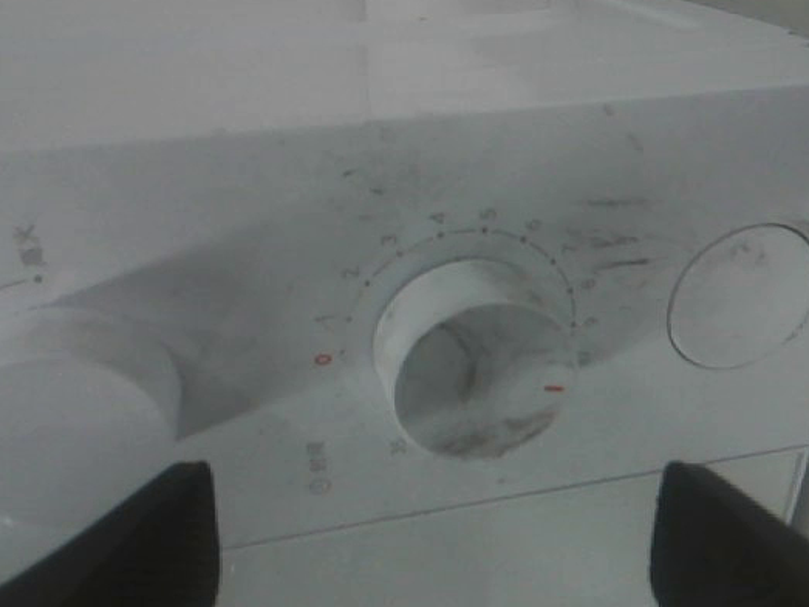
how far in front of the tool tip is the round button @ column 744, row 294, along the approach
5.5 centimeters

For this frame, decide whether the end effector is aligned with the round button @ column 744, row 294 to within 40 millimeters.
no

